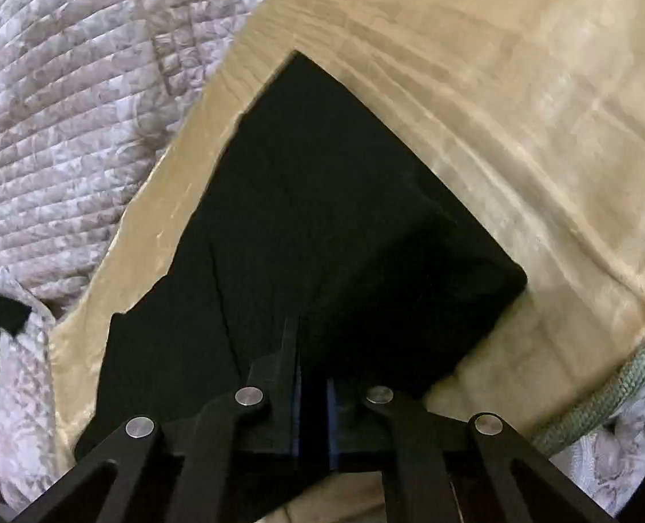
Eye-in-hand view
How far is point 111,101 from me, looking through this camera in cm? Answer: around 41.0 cm
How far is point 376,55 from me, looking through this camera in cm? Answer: around 16.0 cm
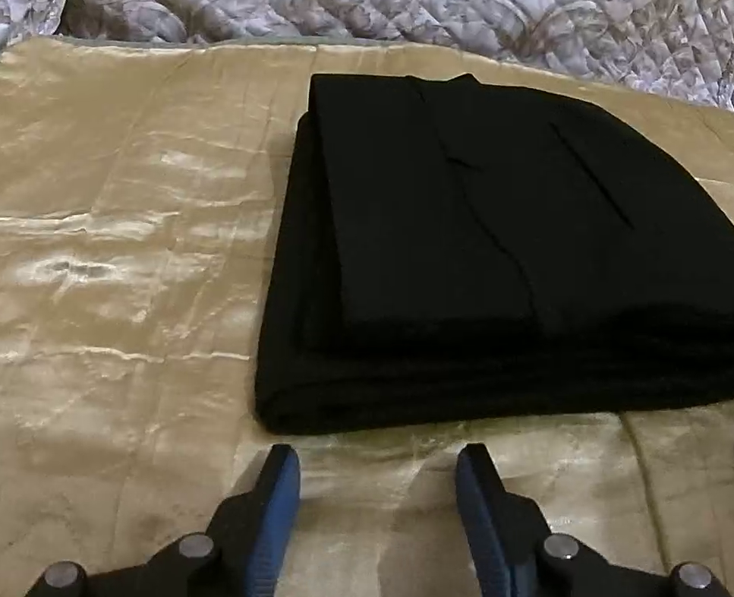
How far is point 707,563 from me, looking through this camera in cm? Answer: around 9.2 cm
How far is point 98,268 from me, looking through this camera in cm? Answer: around 17.2 cm
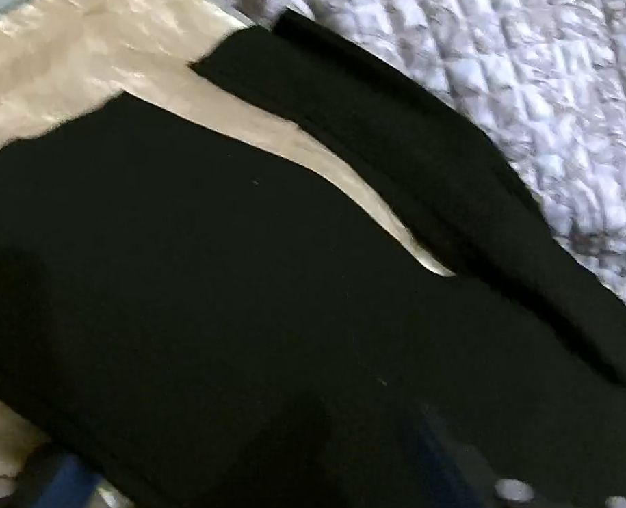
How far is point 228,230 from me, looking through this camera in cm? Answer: around 15.9 cm
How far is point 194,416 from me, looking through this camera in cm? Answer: around 11.0 cm
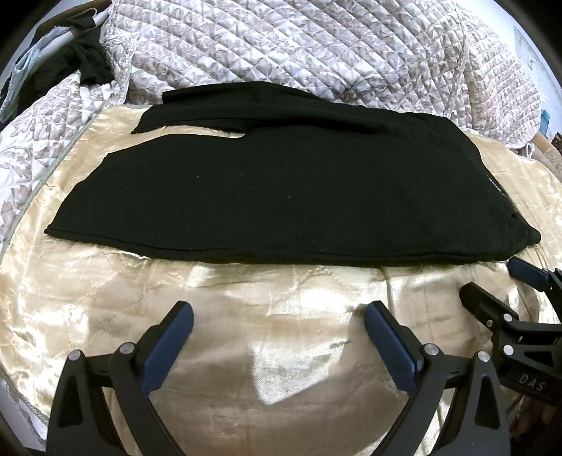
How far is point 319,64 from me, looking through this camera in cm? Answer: around 31.0 cm
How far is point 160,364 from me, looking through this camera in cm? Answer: around 6.7 cm
